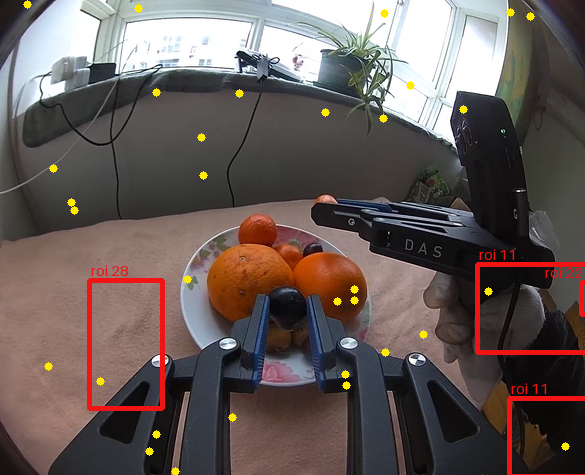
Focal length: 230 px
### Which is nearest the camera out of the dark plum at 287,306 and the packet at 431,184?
dark plum

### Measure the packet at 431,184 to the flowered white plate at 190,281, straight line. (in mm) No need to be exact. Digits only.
830

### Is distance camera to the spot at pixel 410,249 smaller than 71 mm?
no

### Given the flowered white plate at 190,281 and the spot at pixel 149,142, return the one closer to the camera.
flowered white plate at 190,281

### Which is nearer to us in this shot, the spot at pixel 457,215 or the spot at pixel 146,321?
spot at pixel 457,215

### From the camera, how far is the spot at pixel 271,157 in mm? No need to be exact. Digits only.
440

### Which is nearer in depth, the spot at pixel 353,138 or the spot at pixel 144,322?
spot at pixel 144,322

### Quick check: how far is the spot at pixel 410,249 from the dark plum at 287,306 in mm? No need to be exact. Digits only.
73

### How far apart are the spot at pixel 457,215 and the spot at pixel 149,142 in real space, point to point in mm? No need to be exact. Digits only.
430

